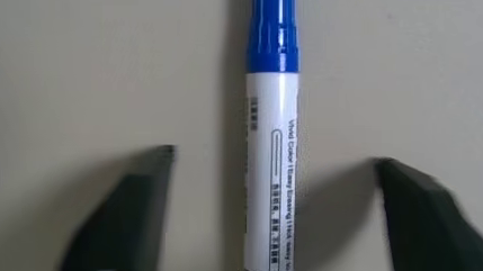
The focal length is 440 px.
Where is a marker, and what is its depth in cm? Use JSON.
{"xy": [274, 75], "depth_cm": 12.7}
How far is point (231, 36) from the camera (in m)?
0.14
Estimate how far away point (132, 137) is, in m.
0.14
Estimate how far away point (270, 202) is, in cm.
12.9
